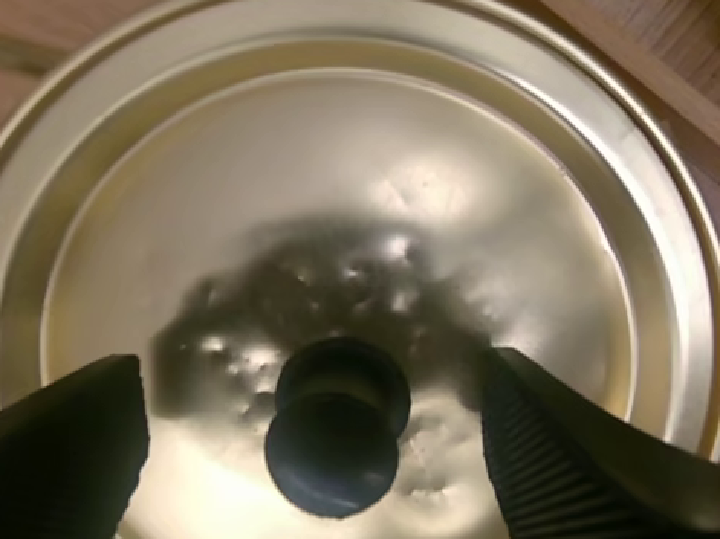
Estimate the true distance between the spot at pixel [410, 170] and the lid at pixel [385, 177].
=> 0.2 inches
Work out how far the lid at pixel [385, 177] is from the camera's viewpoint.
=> 4.8 inches
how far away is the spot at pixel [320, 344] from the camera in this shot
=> 5.0 inches
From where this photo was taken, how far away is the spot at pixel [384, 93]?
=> 4.7 inches
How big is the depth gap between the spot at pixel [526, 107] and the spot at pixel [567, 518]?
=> 1.6 inches
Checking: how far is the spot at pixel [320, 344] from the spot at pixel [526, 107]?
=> 2.5 inches
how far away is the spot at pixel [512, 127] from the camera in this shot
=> 4.8 inches
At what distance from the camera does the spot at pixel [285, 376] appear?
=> 4.8 inches
